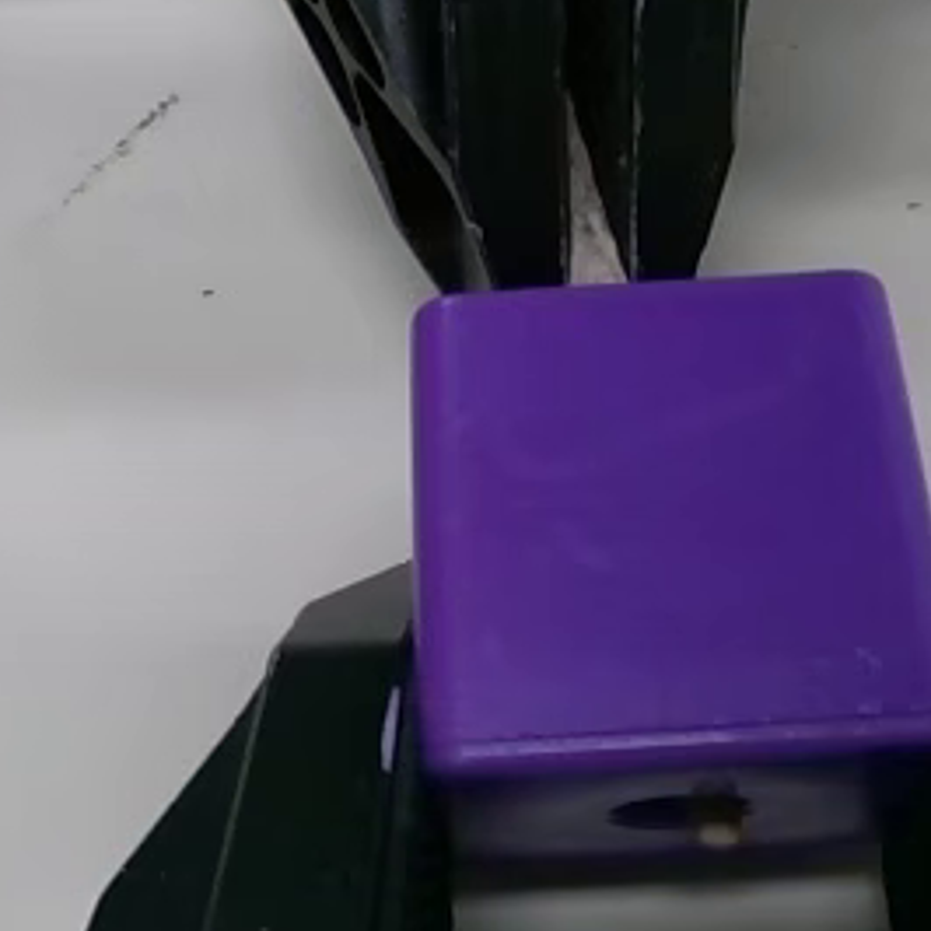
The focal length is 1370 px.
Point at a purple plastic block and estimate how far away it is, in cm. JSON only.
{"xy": [677, 544], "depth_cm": 7.3}
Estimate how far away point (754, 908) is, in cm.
9.0
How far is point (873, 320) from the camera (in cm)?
7.9
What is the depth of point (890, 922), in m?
0.083
